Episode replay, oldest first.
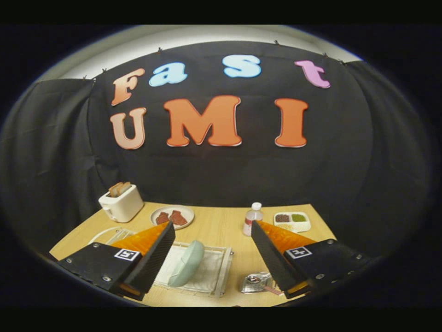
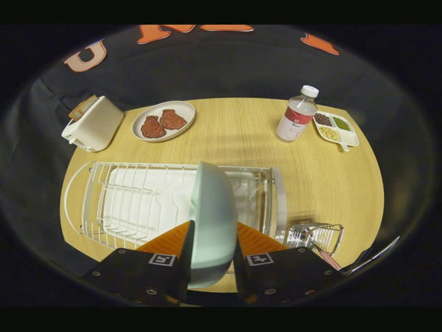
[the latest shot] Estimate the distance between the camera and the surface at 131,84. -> Maybe 32.6 centimeters.
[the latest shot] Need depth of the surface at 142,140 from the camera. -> The camera is 28.4 centimeters from the surface at 142,140.
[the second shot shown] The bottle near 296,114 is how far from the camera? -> Close to 21.5 centimeters.
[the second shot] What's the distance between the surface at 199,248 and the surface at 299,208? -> Roughly 24.9 centimeters in a straight line.
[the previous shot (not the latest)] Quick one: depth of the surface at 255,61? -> 42.1 centimeters.
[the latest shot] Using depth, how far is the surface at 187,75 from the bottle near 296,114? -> Looks like 35.1 centimeters.
